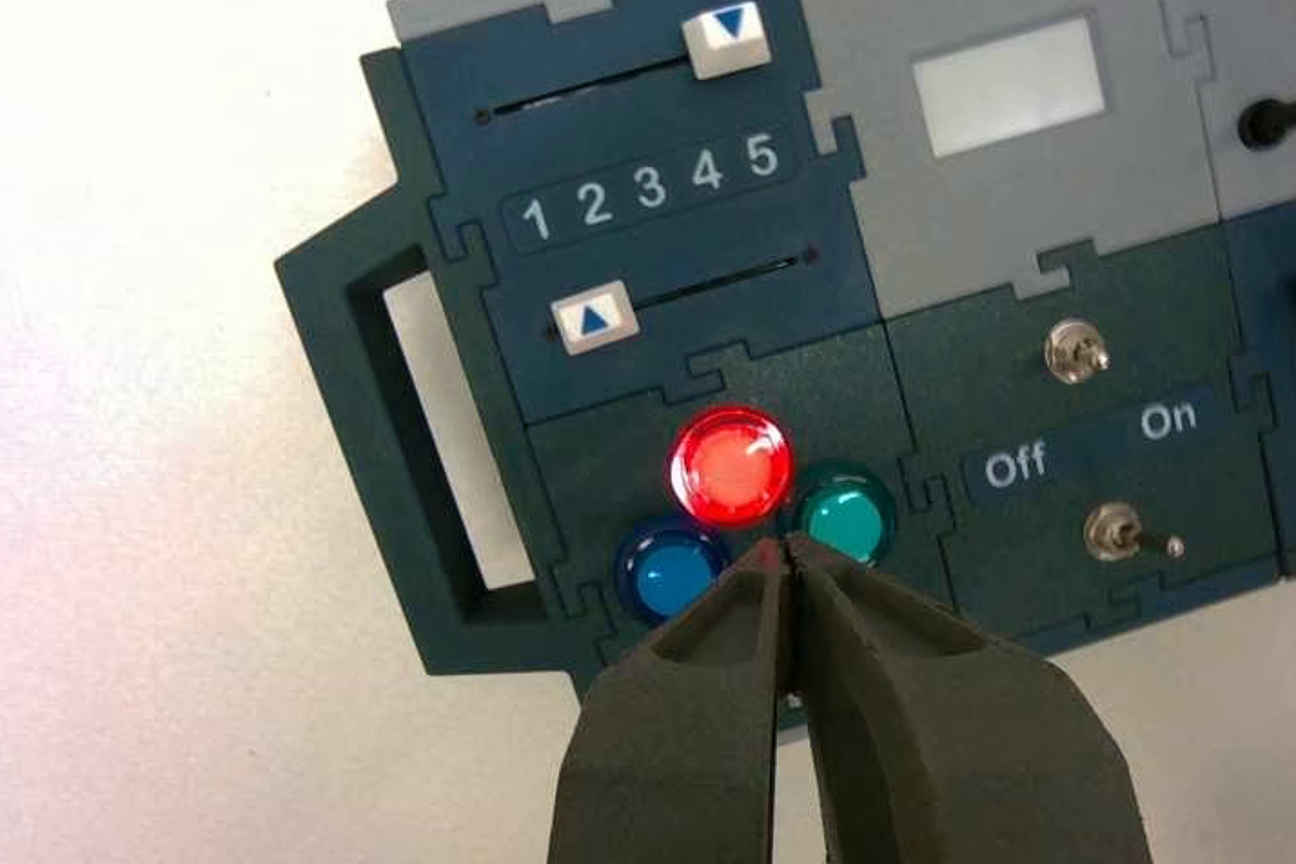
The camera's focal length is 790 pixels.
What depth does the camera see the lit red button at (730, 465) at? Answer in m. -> 0.206 m
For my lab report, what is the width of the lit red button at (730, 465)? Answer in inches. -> 1.3 in
